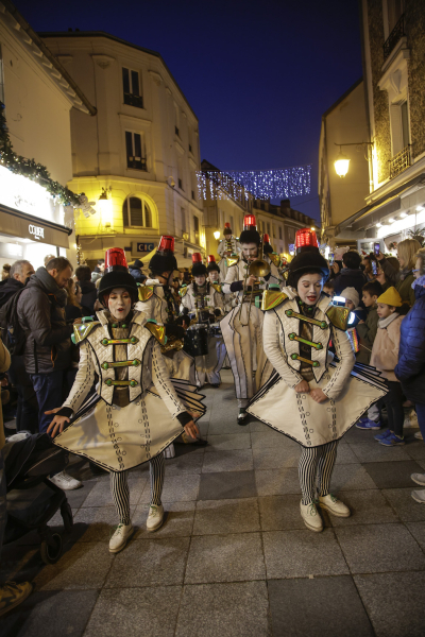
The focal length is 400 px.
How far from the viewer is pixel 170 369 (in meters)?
4.80

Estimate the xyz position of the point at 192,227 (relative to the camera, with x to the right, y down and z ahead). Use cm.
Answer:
(-142, -658, 2903)

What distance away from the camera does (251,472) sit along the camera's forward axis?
397 centimetres

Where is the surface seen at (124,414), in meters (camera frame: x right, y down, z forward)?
(-0.64, 0.71, 2.95)

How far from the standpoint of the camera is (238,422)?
5438 mm

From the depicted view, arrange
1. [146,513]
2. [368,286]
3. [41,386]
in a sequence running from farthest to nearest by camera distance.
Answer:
[368,286] > [41,386] > [146,513]

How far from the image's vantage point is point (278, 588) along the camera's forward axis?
244cm

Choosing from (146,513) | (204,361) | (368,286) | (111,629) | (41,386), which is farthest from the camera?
(204,361)

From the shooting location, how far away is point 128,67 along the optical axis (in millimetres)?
21672

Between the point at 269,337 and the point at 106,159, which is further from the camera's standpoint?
the point at 106,159

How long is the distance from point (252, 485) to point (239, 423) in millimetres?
1705

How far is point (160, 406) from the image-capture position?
3006 mm

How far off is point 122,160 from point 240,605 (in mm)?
22173

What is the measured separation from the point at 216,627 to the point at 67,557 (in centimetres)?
130

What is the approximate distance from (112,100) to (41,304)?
20.6 meters

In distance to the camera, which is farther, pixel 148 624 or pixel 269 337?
pixel 269 337

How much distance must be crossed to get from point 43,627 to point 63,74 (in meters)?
13.3

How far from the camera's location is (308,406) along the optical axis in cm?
298

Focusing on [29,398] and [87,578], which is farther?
[29,398]

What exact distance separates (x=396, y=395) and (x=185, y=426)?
279 cm

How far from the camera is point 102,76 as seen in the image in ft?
67.9

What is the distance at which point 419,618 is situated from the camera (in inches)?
84.7

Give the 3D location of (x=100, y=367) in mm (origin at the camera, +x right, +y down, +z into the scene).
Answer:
(-832, 367, 2977)
